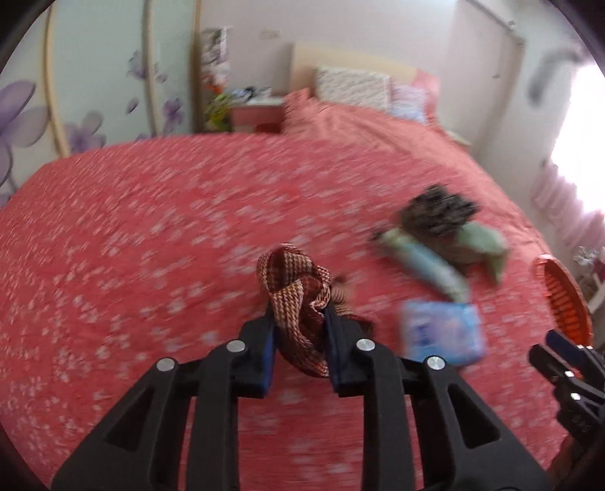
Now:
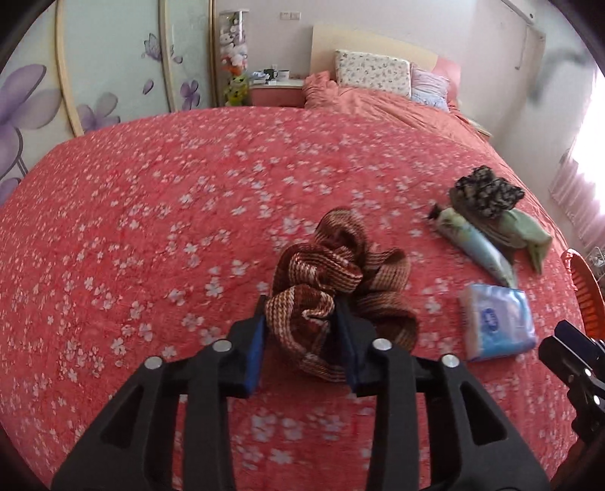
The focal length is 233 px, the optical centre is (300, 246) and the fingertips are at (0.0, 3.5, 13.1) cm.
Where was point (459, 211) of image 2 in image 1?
[408, 231]
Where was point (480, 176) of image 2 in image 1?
[428, 196]
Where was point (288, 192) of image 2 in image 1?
[243, 221]
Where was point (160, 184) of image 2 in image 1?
[137, 213]
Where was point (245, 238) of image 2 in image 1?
[203, 264]
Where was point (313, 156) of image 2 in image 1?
[271, 185]
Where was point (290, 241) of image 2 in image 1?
[239, 266]
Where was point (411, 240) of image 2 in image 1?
[351, 262]
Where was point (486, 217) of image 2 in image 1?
[435, 235]
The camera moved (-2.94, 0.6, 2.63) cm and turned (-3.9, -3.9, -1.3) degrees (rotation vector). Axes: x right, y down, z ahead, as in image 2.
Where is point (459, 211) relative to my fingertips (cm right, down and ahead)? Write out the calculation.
Same point in image 1: (408, 231)
Lens distortion: too large to triangulate
Depth by eye ≈ 18.4 cm
Right of the camera ≈ 15.2 cm
Down from the camera ≈ -3.4 cm
Offset = (right, down, depth) - fingertips = (15.2, -3.4, 18.4) - (0.0, 3.5, 13.1) = (15.2, -6.9, 5.3) cm
Between the fingers? no
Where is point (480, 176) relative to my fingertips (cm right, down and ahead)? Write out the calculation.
Same point in image 1: (428, 196)
Lens distortion: too large to triangulate
Depth by eye ≈ 18.4 cm
Right of the camera ≈ 19.1 cm
Down from the camera ≈ -7.4 cm
Offset = (right, down, depth) - fingertips = (19.1, -7.4, 18.4) - (0.0, 3.5, 13.1) = (19.1, -10.9, 5.3) cm
Between the fingers? no
